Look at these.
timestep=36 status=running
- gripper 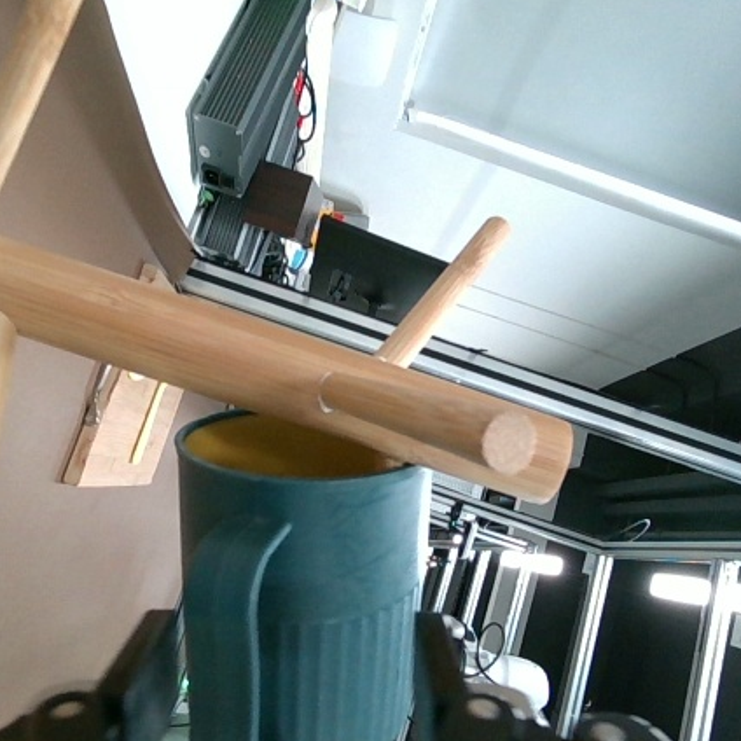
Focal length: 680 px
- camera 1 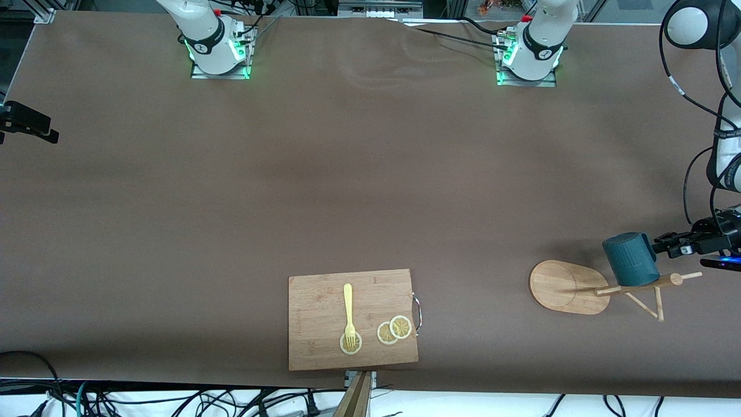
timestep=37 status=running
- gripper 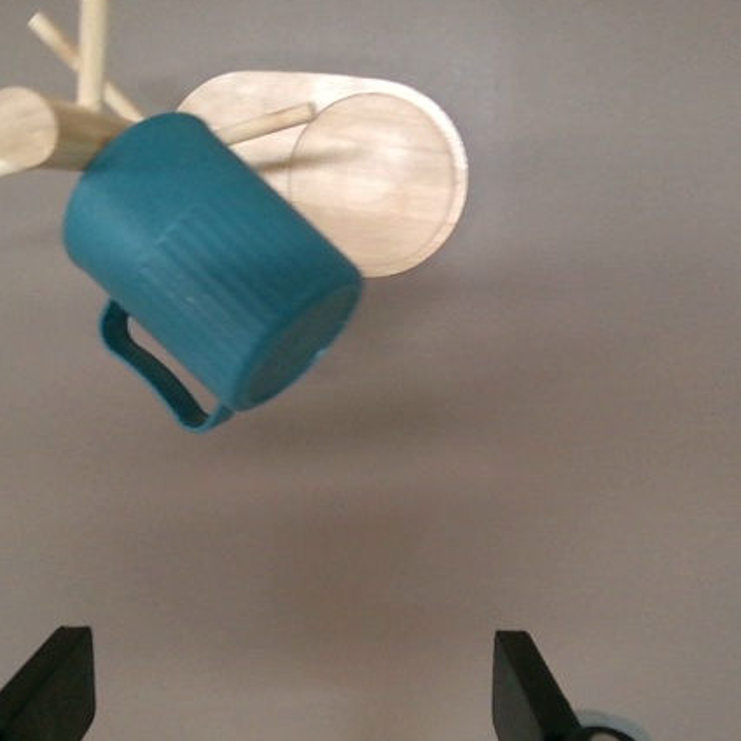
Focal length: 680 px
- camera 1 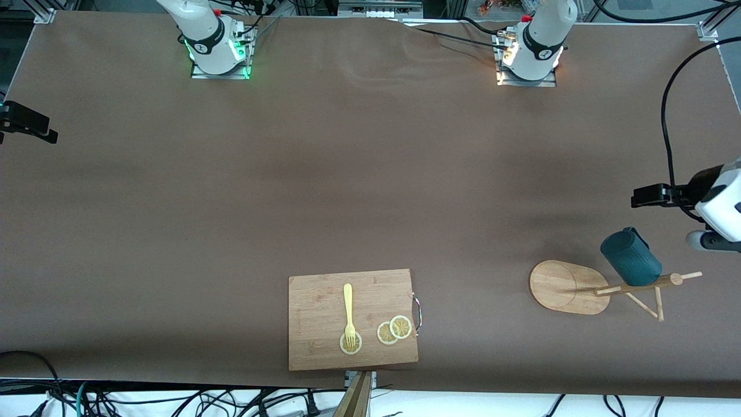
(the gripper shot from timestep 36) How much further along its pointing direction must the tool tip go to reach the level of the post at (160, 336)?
0.018 m
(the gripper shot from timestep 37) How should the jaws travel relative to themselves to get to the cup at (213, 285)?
0.034 m to the left, 0.091 m up, 0.081 m forward
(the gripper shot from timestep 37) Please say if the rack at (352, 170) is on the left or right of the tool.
Right
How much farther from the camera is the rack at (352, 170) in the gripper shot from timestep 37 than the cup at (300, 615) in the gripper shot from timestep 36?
0.336 m
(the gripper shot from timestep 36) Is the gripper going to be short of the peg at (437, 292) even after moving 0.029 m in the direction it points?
Yes
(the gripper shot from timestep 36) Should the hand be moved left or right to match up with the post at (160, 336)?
Left
